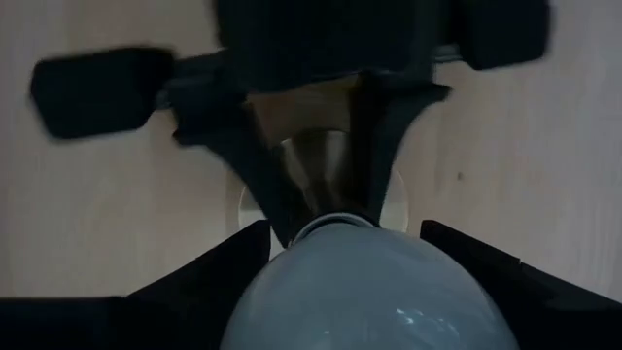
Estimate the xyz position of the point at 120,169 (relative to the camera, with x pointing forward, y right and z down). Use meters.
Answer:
(0.187, -0.114, -0.004)

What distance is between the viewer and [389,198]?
0.20 metres

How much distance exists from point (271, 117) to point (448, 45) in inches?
4.14

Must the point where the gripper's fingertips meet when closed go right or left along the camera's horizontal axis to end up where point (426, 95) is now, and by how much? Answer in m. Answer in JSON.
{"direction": "right", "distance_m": 0.030}

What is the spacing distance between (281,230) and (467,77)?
0.15 metres

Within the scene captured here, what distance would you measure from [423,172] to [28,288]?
10.00 inches

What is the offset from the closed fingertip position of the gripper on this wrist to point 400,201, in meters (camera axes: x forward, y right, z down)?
(0.089, 0.045, -0.003)

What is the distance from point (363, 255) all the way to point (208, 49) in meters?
0.16

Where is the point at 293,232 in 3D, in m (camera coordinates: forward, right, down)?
(0.127, -0.008, 0.023)

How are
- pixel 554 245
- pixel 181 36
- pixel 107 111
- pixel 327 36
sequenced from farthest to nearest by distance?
pixel 554 245 → pixel 181 36 → pixel 107 111 → pixel 327 36

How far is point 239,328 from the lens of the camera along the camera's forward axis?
0.206 feet

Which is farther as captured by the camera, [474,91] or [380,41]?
[474,91]

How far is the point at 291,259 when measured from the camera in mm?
68

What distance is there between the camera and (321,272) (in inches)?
2.47

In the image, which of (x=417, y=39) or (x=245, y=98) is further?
(x=245, y=98)

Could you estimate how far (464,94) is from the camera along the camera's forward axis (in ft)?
0.62

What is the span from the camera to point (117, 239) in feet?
0.63

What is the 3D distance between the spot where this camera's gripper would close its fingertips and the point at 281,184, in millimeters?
30

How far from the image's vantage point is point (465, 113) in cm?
19.2

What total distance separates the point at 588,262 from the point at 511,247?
0.06m

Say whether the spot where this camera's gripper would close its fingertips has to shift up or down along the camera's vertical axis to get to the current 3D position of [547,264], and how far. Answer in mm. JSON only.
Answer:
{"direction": "down", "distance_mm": 41}

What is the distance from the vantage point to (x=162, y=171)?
189mm

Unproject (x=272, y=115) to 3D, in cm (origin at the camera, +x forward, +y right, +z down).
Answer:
(18.6, -2.3, -3.6)

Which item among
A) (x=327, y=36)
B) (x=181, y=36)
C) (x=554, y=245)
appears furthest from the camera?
(x=554, y=245)

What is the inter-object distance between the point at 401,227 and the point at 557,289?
140 millimetres

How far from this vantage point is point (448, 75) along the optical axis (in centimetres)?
18.8

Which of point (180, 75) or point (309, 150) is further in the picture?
point (309, 150)
